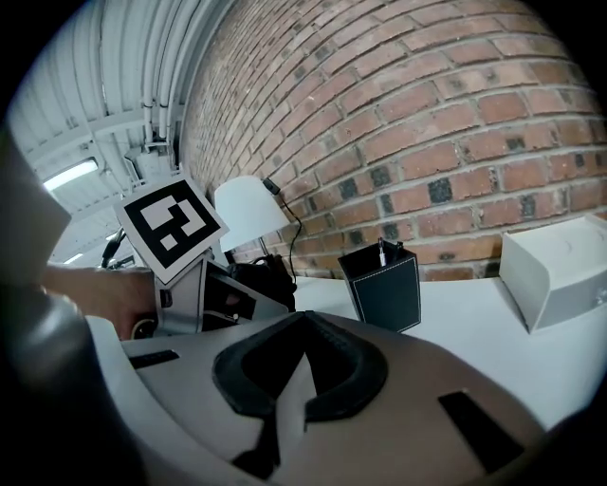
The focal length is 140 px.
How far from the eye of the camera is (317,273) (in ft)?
1.566

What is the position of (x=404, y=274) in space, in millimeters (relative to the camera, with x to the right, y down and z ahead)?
(117, 40, 147)

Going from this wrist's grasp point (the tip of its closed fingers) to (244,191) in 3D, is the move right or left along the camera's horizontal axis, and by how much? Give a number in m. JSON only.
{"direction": "left", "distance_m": 0.146}

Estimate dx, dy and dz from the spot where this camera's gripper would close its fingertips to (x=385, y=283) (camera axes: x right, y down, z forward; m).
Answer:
(0.101, -0.004, 0.044)

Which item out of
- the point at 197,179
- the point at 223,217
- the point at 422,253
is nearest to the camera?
the point at 422,253

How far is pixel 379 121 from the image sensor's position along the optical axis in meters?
0.208

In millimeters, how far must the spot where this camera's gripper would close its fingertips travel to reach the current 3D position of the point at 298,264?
425

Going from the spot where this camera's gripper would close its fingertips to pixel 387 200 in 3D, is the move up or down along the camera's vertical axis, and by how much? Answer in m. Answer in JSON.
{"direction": "up", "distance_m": 0.135}

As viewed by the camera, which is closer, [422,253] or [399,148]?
[399,148]

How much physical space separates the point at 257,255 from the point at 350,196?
1.924ft

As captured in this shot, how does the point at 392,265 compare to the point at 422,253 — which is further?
the point at 422,253

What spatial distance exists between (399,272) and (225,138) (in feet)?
2.809

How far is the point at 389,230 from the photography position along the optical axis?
0.913 ft

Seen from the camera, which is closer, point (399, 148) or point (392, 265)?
point (392, 265)

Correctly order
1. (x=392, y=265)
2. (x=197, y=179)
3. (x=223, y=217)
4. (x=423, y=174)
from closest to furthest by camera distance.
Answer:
(x=392, y=265) < (x=423, y=174) < (x=223, y=217) < (x=197, y=179)

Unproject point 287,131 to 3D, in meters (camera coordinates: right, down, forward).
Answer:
(-0.048, -0.310, 0.346)

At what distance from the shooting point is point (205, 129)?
2.280 ft

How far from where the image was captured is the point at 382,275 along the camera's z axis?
149 mm

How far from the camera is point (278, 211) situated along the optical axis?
377mm

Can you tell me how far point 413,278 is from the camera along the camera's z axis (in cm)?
14.8

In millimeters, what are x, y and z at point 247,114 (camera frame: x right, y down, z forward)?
(-221, -484, 418)

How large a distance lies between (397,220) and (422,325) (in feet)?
0.640

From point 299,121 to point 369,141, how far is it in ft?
0.652

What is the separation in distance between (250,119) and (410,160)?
0.536m

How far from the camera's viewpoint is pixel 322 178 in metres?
0.340

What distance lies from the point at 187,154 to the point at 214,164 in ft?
3.299

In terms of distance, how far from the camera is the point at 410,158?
8.02 inches
